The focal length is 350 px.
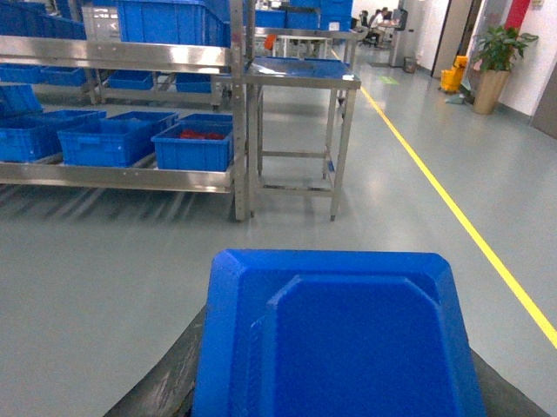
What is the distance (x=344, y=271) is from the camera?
67 mm

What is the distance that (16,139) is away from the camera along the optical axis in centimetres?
169.2

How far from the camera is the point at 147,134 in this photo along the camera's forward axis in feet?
6.377

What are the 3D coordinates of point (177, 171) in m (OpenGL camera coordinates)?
(-0.522, 0.216, -1.667)

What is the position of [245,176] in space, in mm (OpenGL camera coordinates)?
(-219, 213, -1864)

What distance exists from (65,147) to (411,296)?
197.6 centimetres

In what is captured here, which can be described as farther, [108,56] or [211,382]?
[108,56]

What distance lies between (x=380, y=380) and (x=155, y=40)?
159.6cm

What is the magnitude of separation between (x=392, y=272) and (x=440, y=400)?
0.023 m

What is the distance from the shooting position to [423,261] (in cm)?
7.2

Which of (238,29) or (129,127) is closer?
(238,29)

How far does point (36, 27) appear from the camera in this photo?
170.7 centimetres

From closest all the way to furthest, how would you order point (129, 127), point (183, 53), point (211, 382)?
point (211, 382), point (183, 53), point (129, 127)

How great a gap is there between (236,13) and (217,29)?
210mm

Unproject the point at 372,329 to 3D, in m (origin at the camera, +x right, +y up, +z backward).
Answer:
(0.015, -0.021, -0.064)

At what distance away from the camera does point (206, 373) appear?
62mm

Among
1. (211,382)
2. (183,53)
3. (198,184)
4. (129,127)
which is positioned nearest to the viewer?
(211,382)

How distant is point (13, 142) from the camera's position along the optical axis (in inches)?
66.90

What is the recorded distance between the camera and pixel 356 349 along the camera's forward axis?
64 millimetres

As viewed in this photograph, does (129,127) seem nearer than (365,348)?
No

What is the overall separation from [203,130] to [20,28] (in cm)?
92.8

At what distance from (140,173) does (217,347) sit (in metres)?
1.764

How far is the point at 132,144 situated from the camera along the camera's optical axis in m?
1.765
